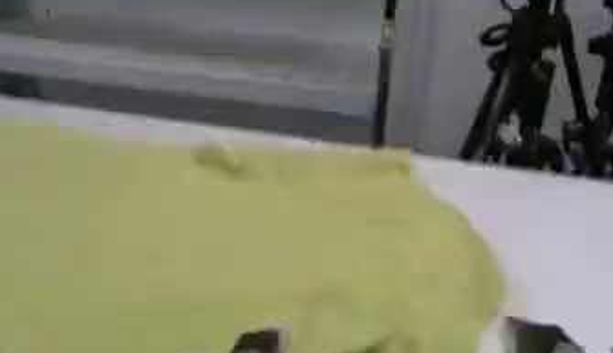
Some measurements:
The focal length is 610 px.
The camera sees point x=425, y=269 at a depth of 14.1 in.
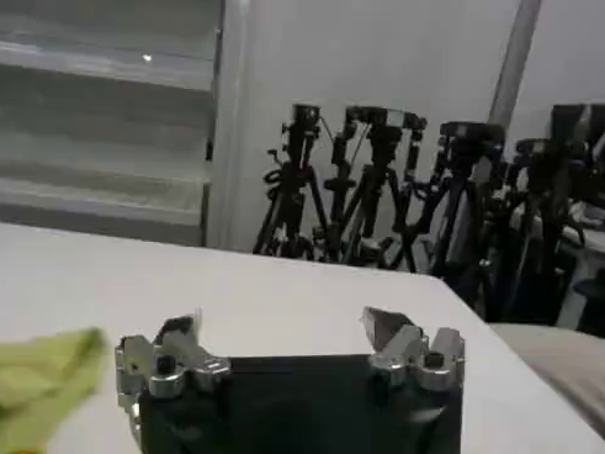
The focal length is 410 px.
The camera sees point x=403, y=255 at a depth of 56.2 in.
